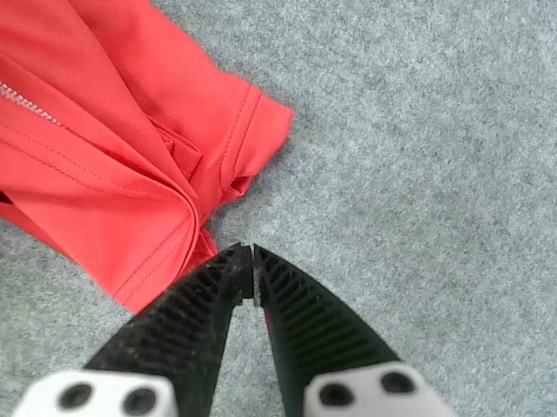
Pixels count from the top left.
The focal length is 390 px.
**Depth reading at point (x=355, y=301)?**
roughly 10.0 in

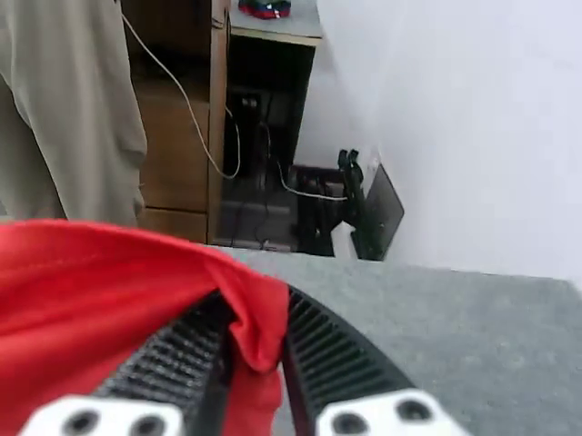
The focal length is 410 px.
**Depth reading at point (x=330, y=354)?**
roughly 3.7 in

